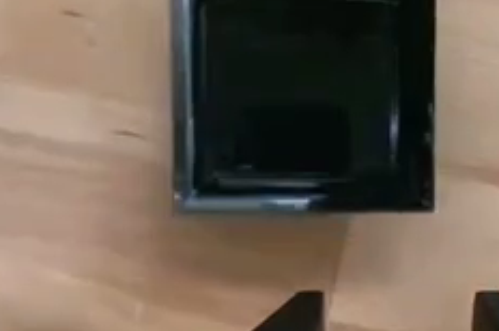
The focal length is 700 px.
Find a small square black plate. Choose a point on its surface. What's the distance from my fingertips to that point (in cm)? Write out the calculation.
Where the fingertips would meet: pixel (409, 316), depth ≈ 10.9 cm
Small square black plate: pixel (302, 82), depth ≈ 17.7 cm
Ahead = object depth − fingertip depth = 17.7 − 10.9 = 6.8 cm
Right of the fingertips ≈ -2.1 cm
Down from the fingertips ≈ -4.8 cm
Distance = √(ahead² + right² + down²) = √(6.8² + (-2.1)² + (-4.8)²) = 8.6 cm
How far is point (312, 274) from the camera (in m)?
0.183
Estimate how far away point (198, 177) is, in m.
0.175
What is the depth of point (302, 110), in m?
0.177
